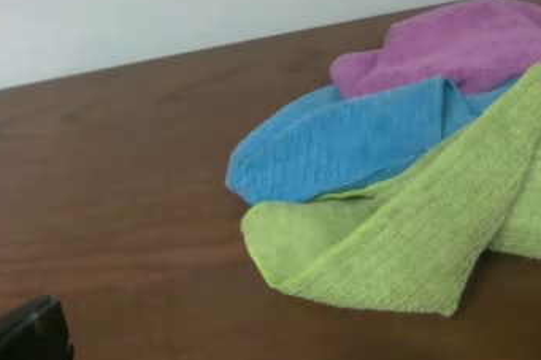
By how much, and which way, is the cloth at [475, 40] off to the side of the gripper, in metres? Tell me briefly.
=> 0.136 m to the right or so.
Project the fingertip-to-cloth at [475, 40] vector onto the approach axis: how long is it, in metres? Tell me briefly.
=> 0.358 m from the fingertips.
